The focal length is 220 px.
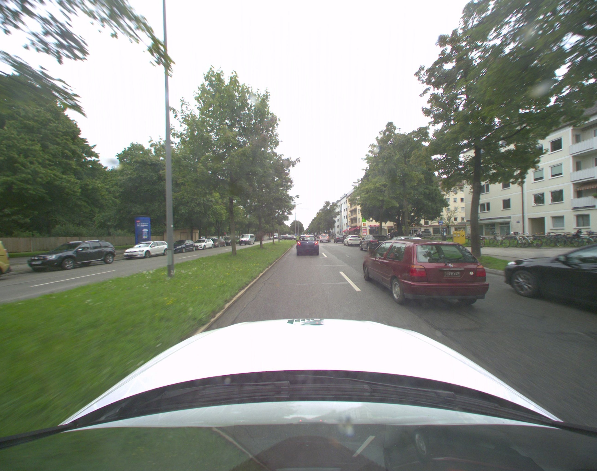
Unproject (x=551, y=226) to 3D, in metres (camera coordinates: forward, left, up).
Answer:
(26.35, -29.37, 0.92)

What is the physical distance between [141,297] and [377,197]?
21998 millimetres

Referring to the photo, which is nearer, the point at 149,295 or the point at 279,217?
the point at 149,295

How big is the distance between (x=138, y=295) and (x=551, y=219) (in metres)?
39.4

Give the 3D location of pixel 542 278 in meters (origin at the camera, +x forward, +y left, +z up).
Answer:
(4.95, -5.32, -0.97)

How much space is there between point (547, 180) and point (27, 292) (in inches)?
1700

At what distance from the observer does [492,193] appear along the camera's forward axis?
34.3m

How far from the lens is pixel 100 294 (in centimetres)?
495

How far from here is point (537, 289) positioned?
5.20 m

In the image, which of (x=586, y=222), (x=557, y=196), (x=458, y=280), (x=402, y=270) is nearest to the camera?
(x=458, y=280)

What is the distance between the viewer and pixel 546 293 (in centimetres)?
491

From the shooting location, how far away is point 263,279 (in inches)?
305

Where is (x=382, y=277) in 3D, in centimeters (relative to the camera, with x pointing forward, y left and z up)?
(577, -207, -111)

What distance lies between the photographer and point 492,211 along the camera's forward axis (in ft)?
112

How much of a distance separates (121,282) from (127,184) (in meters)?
24.3

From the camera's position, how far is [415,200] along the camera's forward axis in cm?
3515

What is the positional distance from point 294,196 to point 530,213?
31346 millimetres

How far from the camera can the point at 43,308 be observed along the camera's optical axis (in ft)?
12.7

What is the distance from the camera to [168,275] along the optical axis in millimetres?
7186

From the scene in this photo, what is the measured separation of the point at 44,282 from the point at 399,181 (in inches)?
863

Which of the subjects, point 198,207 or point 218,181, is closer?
point 218,181

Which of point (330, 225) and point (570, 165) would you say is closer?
point (570, 165)

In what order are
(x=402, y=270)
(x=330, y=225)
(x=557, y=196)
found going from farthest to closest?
(x=330, y=225), (x=557, y=196), (x=402, y=270)
